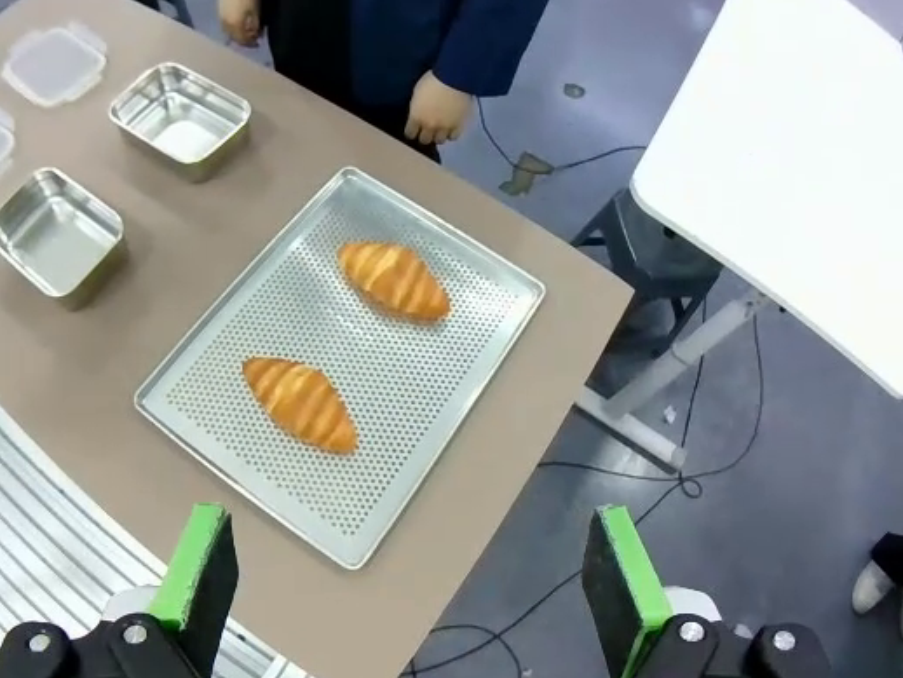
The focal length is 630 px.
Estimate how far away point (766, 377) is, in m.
1.761
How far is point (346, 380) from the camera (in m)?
0.695
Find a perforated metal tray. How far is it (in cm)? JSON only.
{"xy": [408, 380], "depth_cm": 70.3}
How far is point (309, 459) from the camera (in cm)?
65.3
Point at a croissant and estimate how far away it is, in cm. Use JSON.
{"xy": [389, 272], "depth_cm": 70.0}
